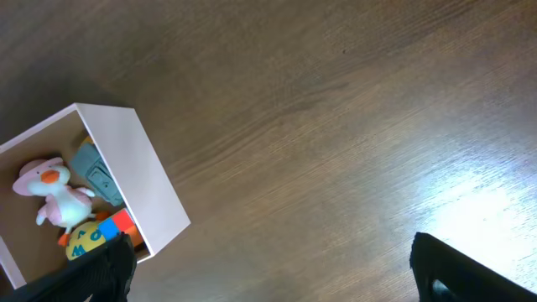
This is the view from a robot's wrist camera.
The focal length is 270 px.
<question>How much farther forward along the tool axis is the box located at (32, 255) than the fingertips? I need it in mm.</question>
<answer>190</answer>
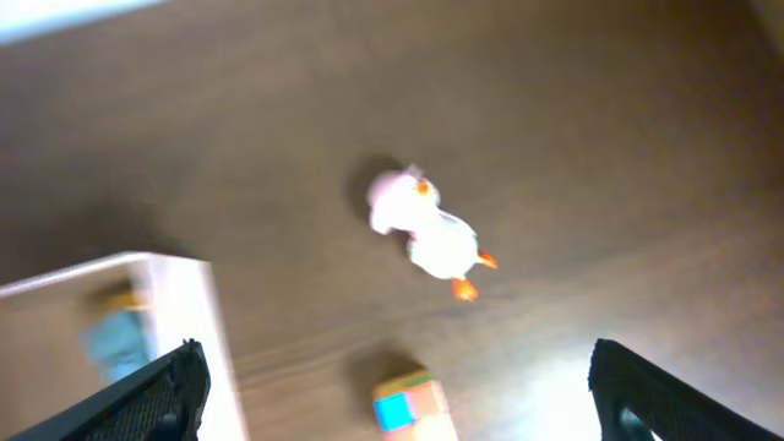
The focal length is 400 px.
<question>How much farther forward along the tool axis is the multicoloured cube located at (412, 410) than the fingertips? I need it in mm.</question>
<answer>149</answer>
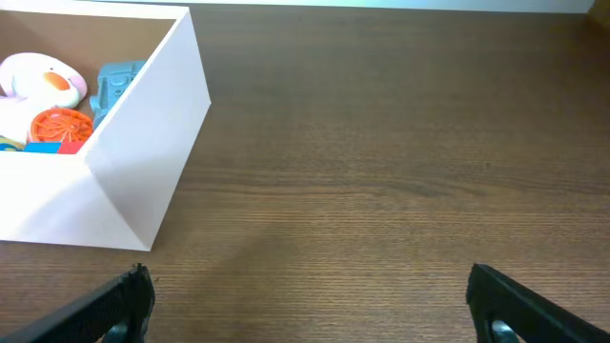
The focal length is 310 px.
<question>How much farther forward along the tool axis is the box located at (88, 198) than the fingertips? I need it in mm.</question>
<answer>80</answer>
